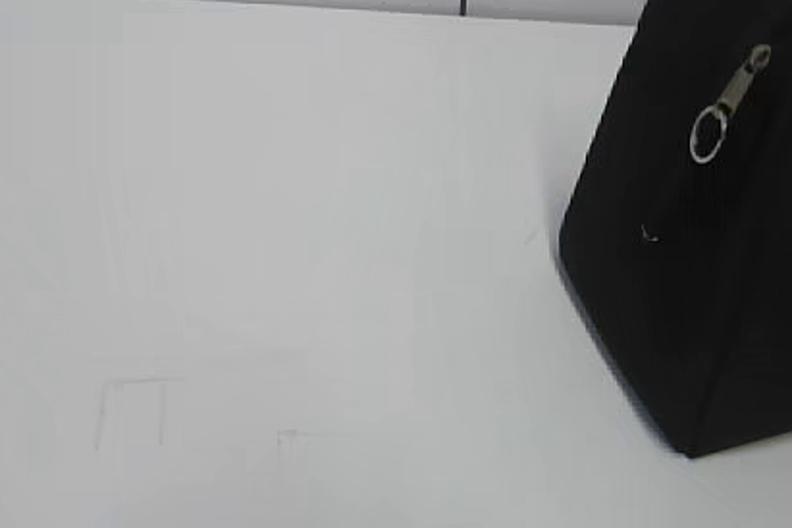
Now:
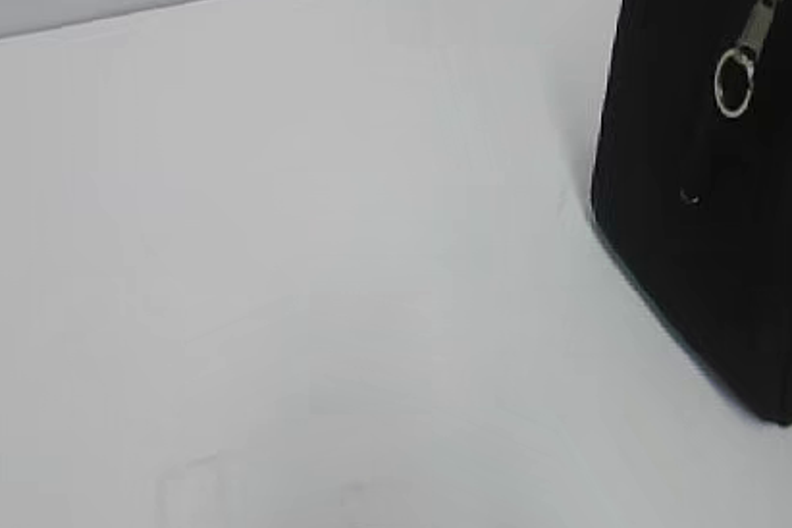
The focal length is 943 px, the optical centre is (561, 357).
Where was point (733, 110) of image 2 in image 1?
[702, 157]
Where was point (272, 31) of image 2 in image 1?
[298, 43]
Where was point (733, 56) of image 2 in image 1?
[711, 112]
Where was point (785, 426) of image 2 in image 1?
[693, 460]
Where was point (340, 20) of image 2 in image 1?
[362, 48]
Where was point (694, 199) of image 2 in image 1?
[656, 232]
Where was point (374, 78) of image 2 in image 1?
[383, 101]
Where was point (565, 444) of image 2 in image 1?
[493, 439]
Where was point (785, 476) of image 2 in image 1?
[686, 504]
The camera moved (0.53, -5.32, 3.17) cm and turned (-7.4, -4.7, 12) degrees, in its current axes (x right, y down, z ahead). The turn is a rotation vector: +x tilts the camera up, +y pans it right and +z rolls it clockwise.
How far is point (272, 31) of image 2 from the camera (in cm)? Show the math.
Same point in image 1: (298, 43)
Lens distortion: small
With the camera's turn undone = (298, 43) rotated by (7.4, 4.7, -12) degrees = (295, -33)
Disparity in y = -33 - 31 = -64 px
Pixels from centre = -33 - 357 = -390 px
Depth = (focal length * move down - pixels from centre * move ahead) / disparity = (943 * (-5.32) - (-390) * 3.17) / (-64) = (-5016.76 - (-1236.3)) / (-64) = -3780.46 / (-64) = 59.1 cm
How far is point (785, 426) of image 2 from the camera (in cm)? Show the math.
Same point in image 1: (693, 460)
Lens distortion: small
With the camera's turn undone = (693, 460) rotated by (7.4, 4.7, -12) degrees = (778, 301)
Disparity in y = 301 - 426 = -125 px
Pixels from centre = 301 - 357 = -56 px
Depth = (focal length * move down - pixels from centre * move ahead) / disparity = (943 * (-5.32) - (-56) * 3.17) / (-125) = (-5016.76 - (-177.52)) / (-125) = -4839.24 / (-125) = 38.7 cm
